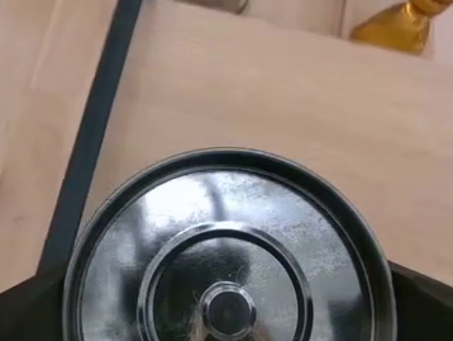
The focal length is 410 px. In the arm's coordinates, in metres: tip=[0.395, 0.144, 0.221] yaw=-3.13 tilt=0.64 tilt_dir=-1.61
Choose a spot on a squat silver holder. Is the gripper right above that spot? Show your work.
Squat silver holder: pixel (232, 292)
Spot straight below the gripper: (222, 276)
Gap right in the image ≈ -0.001 m
Gap up in the image ≈ -0.005 m
Image right, in the arm's axes = (cos(yaw), sin(yaw)) = (cos(-3.13), sin(-3.13)) = (-1.000, -0.012)
Image up, in the arm's axes = (-sin(yaw), cos(yaw)) = (0.012, -1.000)
Move = gap right × image right + gap up × image up = -0.001 × (-1.000, -0.012) + (-0.005) × (0.012, -1.000) = (0.001, 0.005) m
Target = tip + move = (0.395, 0.144) + (0.001, 0.005) = (0.396, 0.149) m
Length of the move = √(0.001² + 0.005²) = 0.005 m
Lined up (within 0.02 m)? 0.005 < 0.02, so yes
